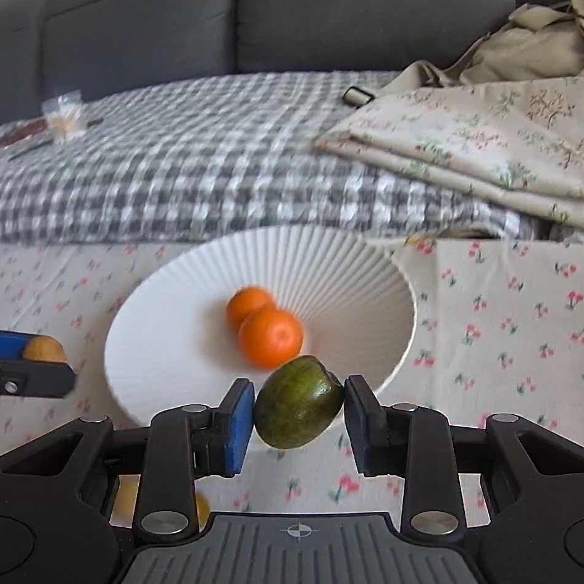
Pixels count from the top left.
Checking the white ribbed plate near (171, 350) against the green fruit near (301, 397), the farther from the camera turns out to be the white ribbed plate.
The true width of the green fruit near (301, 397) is 0.029 m.
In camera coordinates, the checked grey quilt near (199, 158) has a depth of 0.500 m.
